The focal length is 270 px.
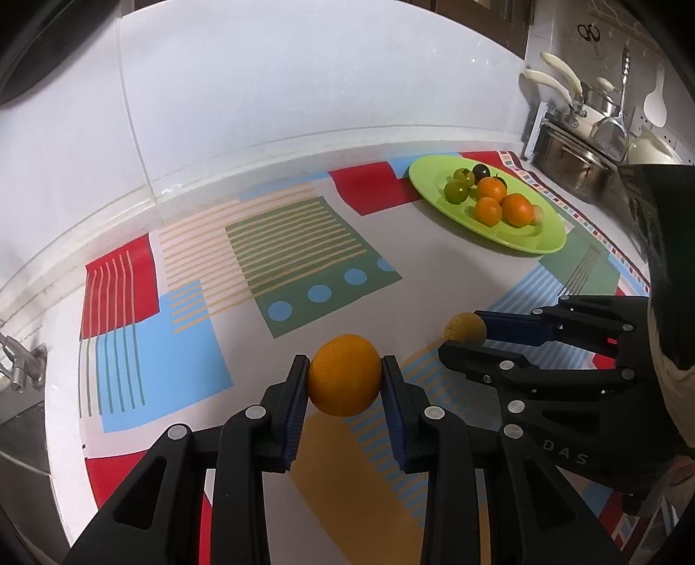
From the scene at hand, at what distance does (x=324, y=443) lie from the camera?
12.5cm

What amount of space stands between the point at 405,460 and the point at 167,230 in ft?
0.86

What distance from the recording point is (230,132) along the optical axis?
0.21 m

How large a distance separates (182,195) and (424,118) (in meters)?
0.32

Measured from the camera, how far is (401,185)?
289mm

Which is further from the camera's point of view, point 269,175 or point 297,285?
point 269,175

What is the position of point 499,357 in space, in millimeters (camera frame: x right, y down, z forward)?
(75, 30, 111)

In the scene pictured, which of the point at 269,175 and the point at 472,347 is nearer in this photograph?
the point at 472,347

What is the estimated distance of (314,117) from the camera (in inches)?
9.46

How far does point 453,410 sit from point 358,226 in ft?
0.57

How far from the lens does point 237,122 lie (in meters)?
0.20

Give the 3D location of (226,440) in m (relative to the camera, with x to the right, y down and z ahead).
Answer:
(-0.033, 0.041, 0.062)

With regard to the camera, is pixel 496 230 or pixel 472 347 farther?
pixel 496 230

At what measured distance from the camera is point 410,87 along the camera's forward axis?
0.26 metres

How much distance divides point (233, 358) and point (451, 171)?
0.34 m

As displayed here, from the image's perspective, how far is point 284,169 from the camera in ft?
0.83

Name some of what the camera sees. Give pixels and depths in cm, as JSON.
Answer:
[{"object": "orange", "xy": [344, 375], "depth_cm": 9.8}]

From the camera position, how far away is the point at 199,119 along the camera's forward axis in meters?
0.18
